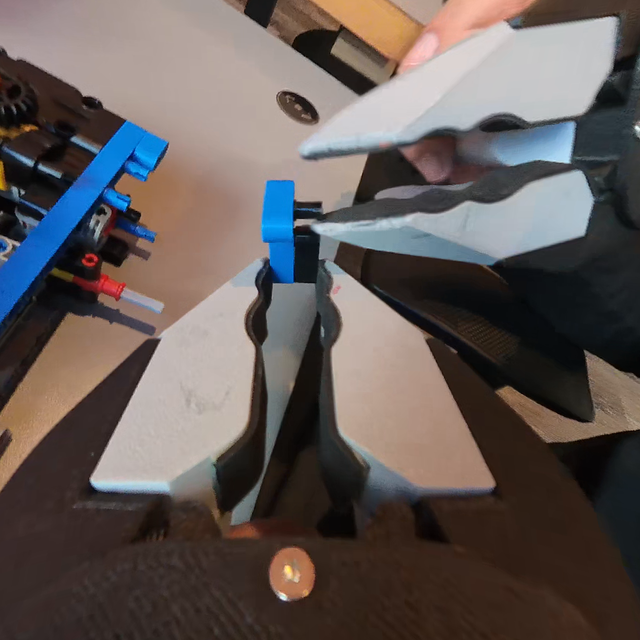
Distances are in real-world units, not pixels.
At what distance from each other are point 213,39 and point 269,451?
0.28 metres

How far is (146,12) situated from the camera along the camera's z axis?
0.800 ft

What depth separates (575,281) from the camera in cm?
29.6

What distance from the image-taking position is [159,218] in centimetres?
17.9

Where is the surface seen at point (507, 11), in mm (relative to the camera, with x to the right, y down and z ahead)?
(67, -112, 140)

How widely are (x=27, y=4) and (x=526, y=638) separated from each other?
31.6 centimetres

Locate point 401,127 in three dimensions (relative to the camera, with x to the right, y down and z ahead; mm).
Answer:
(21, -50, 100)

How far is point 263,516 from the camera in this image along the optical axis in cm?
14.7

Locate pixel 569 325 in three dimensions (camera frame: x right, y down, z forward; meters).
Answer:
(0.203, 0.003, 0.336)

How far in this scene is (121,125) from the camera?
13.4 cm

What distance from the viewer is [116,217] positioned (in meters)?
0.14

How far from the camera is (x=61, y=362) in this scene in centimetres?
13.3

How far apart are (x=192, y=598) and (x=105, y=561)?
13 mm

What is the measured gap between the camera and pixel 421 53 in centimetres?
13.6

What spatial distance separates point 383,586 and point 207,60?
0.30 m

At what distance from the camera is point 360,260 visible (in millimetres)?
244
